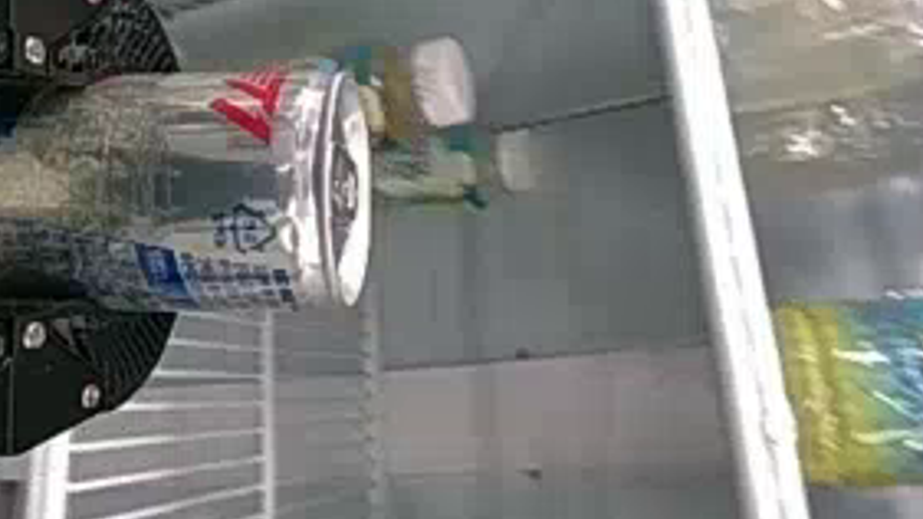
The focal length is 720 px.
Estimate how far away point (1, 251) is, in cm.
14.3
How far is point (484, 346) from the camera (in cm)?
59.6
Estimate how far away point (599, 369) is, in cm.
54.4
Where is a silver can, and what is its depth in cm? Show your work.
Pixel: (142, 192)
Opposite edges: (84, 88), (96, 298)
Size in the image = √((96 - 84)² + (298 - 88)²) = 210 px
Physical size ≈ 4.3 cm
Depth = focal length · physical size / size in the image = 720 · 4.3 / 210 = 14.7 cm
